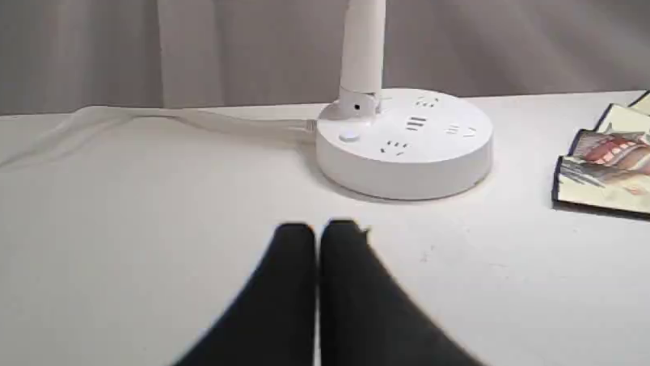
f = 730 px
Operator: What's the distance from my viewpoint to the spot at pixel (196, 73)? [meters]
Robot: I'd say 1.438 m.
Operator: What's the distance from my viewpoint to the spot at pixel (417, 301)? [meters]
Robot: I'd say 0.450 m.
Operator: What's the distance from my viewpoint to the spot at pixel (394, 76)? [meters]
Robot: I'd say 1.485 m.
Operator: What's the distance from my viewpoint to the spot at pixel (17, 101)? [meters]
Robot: I'd say 1.439 m.
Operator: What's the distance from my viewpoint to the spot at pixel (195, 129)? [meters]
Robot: I'd say 0.658 m.
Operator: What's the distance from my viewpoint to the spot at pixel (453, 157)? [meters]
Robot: I'd say 0.540 m.
